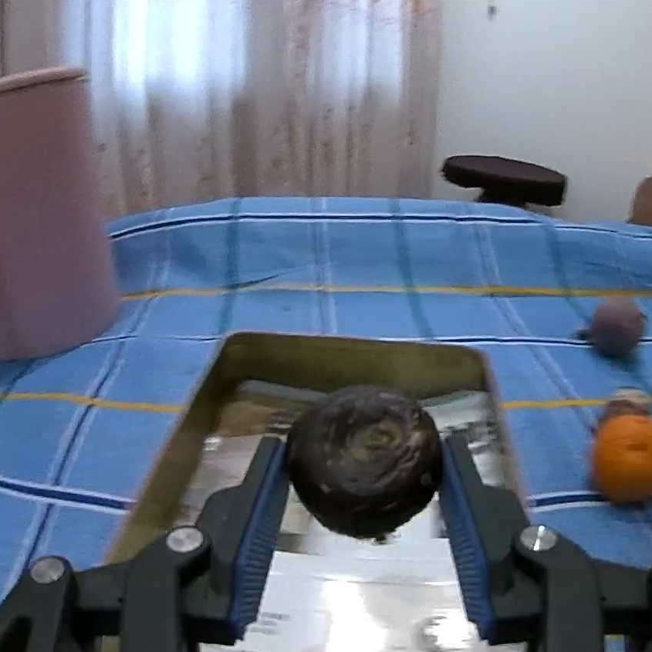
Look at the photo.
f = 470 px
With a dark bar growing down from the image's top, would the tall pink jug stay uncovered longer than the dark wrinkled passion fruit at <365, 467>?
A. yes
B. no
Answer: B
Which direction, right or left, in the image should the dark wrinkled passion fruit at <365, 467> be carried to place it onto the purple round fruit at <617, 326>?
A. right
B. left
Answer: A
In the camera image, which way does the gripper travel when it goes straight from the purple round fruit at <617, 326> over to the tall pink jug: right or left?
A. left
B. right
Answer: A
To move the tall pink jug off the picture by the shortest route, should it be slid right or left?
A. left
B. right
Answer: A
